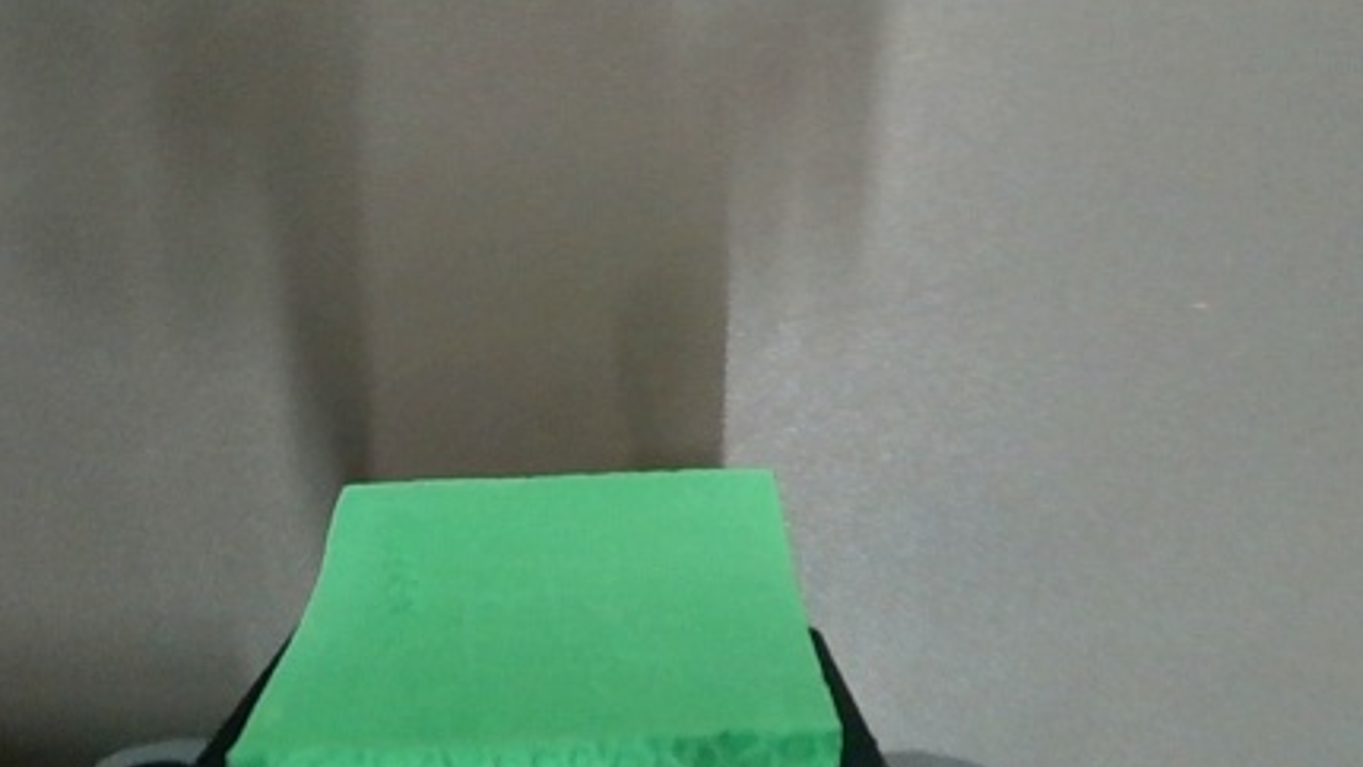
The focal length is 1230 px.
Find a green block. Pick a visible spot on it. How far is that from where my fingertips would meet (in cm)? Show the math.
Where the fingertips would meet: pixel (560, 728), depth: about 16.4 cm
Green block: pixel (534, 765), depth: about 11.5 cm
Ahead = object depth - fingertip depth = 11.5 - 16.4 = -4.9 cm
Right of the fingertips: about 0.1 cm
Down from the fingertips: about -1.5 cm
Distance = sqrt(ahead^2 + right^2 + down^2) = sqrt((-4.9)^2 + 0.1^2 + (-1.5)^2) = 5.1 cm
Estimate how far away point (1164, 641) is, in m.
0.215
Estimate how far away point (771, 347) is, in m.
0.195
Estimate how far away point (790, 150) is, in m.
0.185
